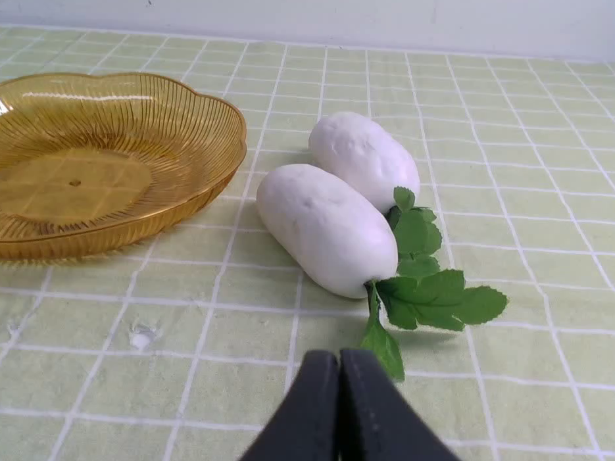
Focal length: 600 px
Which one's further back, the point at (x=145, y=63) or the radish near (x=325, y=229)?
My answer is the point at (x=145, y=63).
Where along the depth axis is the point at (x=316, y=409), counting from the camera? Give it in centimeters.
Somewhere near 9.0 cm.
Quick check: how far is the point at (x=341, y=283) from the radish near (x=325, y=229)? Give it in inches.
approx 1.2 in
